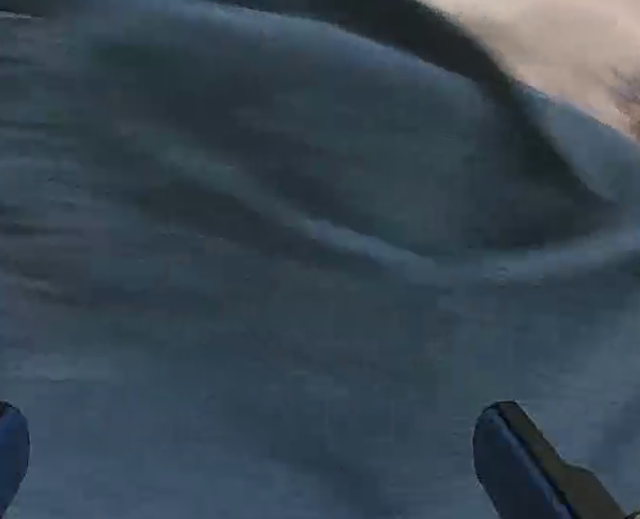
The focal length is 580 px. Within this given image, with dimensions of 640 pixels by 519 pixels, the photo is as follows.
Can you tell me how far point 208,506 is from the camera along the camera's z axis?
187mm

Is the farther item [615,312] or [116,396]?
[615,312]

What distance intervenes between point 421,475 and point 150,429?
10.4 centimetres

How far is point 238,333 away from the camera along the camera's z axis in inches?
7.55

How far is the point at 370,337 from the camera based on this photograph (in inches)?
8.09

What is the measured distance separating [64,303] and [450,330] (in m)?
0.140

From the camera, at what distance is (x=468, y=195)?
21.6 centimetres

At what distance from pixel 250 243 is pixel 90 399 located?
7.6 cm

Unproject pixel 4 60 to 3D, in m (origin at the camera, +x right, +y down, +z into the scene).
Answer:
(-0.105, -0.068, 0.165)

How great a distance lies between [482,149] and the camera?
21.6 cm

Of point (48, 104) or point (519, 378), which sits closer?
point (48, 104)

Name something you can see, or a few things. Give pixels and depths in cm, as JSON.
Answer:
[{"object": "blue pants", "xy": [151, 242], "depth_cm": 18.3}]

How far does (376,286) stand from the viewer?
206 mm

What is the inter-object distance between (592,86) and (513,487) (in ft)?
0.775

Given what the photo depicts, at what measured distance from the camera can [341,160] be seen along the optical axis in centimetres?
19.9

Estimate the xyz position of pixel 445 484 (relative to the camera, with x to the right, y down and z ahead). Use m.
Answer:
(0.051, 0.089, 0.212)

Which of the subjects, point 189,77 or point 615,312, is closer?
point 189,77

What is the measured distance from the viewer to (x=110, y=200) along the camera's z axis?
0.586 ft
